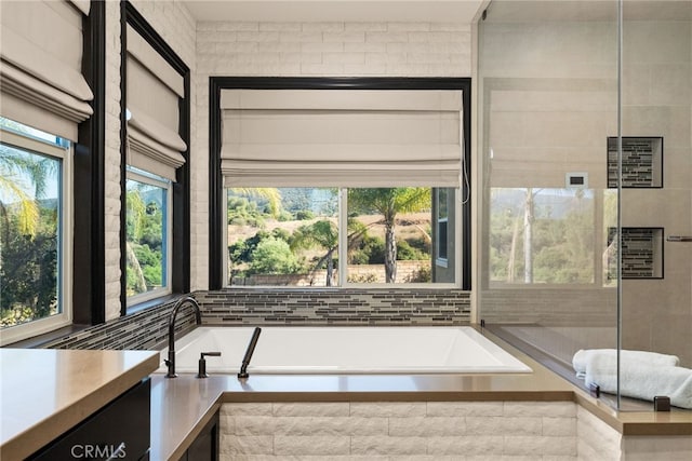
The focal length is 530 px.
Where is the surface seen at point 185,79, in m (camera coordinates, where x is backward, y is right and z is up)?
(-3.30, -1.00, 0.95)

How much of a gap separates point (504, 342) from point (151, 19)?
2531 mm

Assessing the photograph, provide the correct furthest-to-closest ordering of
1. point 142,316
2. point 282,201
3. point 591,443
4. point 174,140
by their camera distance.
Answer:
point 282,201 → point 174,140 → point 142,316 → point 591,443

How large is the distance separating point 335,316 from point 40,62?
2241mm

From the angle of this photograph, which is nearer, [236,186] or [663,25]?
[663,25]

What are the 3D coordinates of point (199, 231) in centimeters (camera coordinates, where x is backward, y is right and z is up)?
(-346, -96, -1)

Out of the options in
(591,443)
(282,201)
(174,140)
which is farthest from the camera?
(282,201)

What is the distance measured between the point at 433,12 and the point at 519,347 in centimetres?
207

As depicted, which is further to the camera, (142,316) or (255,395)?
(142,316)

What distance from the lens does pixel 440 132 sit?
11.3 feet

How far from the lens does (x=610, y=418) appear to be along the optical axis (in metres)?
1.80

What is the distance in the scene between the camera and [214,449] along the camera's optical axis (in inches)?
77.8

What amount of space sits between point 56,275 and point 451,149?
2.38 meters

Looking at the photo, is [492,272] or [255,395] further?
[492,272]

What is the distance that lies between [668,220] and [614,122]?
1018 mm

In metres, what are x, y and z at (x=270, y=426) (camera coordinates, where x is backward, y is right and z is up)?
(-2.04, -0.29, -0.76)

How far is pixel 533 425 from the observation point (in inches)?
81.0

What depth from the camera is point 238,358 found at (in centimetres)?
320

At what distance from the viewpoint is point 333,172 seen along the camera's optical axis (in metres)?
3.42

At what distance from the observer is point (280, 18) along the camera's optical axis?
132 inches

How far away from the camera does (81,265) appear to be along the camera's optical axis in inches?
82.6

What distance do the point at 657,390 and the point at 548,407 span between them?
1.28 ft

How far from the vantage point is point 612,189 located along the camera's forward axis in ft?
6.81
